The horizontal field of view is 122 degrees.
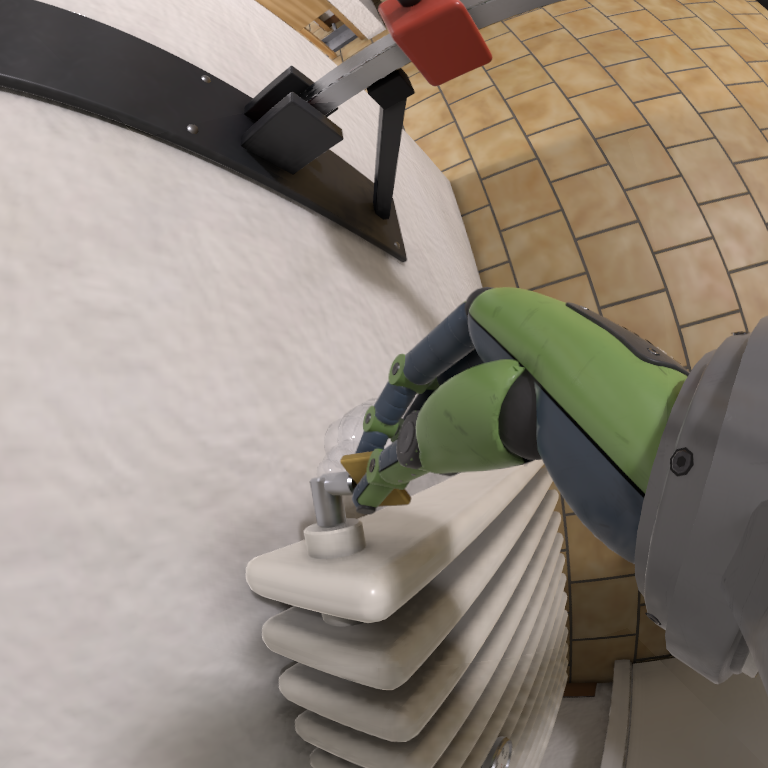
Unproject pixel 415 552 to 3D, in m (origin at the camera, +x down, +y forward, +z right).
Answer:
(0.092, 0.182, 0.017)

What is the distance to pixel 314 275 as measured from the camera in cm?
38.2

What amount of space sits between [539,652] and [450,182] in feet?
4.256

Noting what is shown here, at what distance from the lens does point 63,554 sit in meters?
0.129

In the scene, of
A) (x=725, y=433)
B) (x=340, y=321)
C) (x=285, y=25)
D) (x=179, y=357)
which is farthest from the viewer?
(x=285, y=25)

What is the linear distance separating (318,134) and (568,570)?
1129mm

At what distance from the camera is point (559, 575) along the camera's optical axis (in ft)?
1.713

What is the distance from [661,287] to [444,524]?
942mm

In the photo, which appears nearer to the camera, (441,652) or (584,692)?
(441,652)

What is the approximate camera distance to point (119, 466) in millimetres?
176

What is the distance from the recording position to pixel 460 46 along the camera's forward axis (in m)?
0.213

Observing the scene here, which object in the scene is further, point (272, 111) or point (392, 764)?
point (272, 111)

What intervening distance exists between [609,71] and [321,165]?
1.244 m

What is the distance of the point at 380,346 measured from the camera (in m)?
0.464

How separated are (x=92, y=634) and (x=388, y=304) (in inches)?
19.56

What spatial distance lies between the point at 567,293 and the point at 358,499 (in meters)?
0.943

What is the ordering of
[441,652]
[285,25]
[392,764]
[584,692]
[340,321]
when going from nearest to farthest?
[392,764]
[441,652]
[340,321]
[285,25]
[584,692]

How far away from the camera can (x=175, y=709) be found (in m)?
0.141

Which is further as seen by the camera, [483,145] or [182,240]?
[483,145]

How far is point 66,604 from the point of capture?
0.119 metres

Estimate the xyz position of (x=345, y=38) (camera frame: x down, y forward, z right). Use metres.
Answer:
(-2.114, 1.480, -0.236)

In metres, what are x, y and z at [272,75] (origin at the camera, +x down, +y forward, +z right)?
(-0.468, 0.388, -0.169)

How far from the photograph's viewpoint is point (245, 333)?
28.7cm
